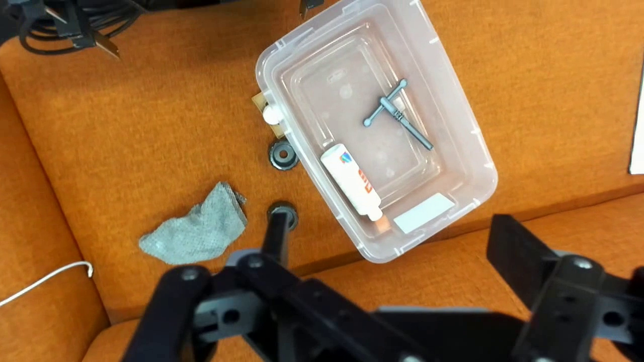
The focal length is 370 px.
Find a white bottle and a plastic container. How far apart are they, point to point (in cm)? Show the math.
White bottle: pixel (349, 178), depth ≈ 67.2 cm
Plastic container: pixel (442, 96), depth ≈ 62.8 cm
Difference across the image ≈ 20.8 cm
Depth difference = 67.2 - 62.8 = 4.4 cm
Total distance = √(difference across the image² + depth difference²) = √(20.8² + 4.4²) = 21.3 cm
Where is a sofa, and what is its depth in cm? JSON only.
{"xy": [166, 125], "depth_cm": 65.1}
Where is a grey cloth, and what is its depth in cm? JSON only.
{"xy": [199, 229], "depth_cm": 66.4}
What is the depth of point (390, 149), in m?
0.733
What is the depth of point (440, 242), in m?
0.768
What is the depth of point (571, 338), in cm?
7.7
